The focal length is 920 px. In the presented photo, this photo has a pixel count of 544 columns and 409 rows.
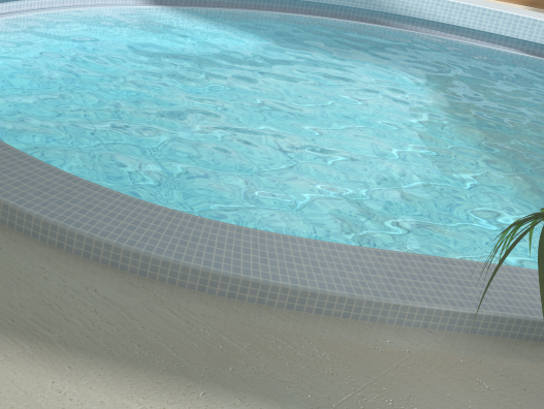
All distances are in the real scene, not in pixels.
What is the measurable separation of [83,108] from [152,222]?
6.32 ft

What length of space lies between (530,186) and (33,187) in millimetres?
3094

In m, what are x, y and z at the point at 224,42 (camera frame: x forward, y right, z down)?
(6.50, -0.34, -1.15)

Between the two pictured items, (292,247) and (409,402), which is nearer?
(409,402)

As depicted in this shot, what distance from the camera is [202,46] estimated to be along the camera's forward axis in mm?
6268

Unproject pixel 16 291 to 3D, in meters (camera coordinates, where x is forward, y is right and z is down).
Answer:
(2.51, -0.71, 0.24)

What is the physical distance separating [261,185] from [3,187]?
1617 millimetres

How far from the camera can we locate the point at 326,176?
4588 mm

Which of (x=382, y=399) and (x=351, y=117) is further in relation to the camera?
(x=351, y=117)

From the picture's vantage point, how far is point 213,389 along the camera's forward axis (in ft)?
7.64

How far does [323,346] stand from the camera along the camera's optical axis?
2647 mm

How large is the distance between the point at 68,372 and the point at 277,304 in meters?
0.75

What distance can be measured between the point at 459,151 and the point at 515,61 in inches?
116

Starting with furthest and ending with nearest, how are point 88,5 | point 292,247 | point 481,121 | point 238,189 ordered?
1. point 88,5
2. point 481,121
3. point 238,189
4. point 292,247

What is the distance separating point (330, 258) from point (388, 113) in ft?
9.76

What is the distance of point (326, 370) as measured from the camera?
254 centimetres

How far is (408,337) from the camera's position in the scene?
281 cm

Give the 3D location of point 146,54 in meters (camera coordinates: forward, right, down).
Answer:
(5.81, -0.81, -0.96)

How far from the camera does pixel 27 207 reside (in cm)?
281

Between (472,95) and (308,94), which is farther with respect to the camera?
(472,95)

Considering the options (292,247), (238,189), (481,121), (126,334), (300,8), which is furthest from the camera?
(300,8)

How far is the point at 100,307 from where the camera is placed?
2544 mm

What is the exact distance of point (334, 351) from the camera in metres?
2.64
